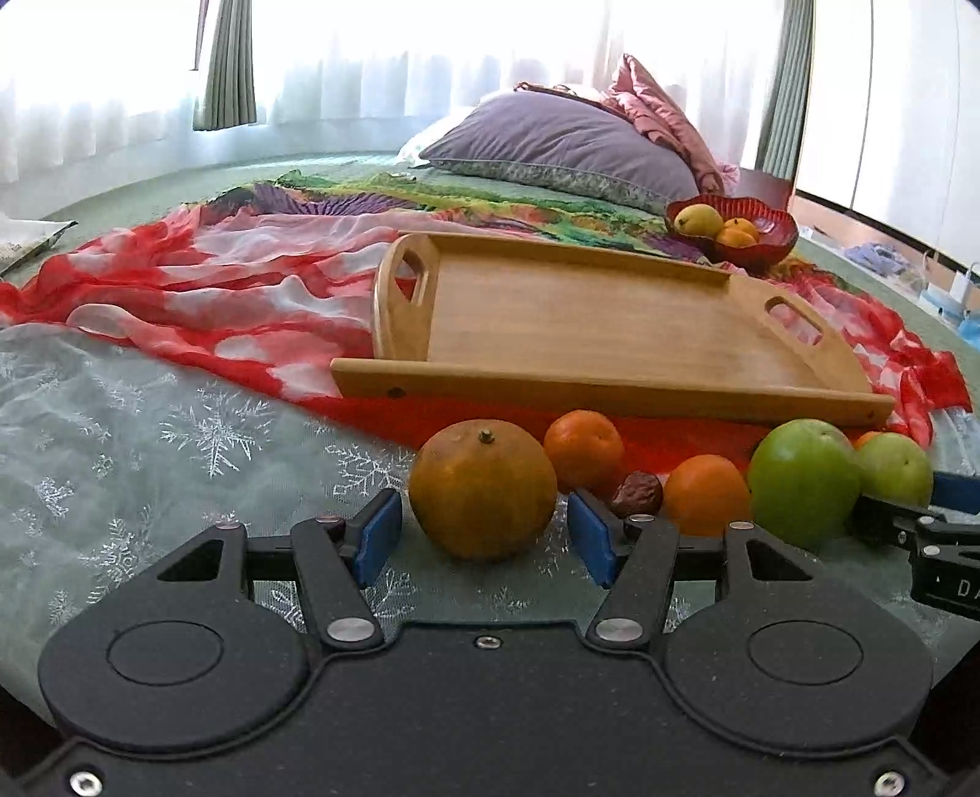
Does the large dull-orange citrus located at (482,489) measure wider than 3 inches across? Return a boolean. False
Need the farther of the large dull-orange citrus located at (482,489) and the snowflake-patterned sheer cloth located at (154,442) from the camera. That's the snowflake-patterned sheer cloth.
Range to the wrinkled brown date located at (639,492)? No need to be exact. The camera is 6 inches from the wrinkled brown date located at (639,492).
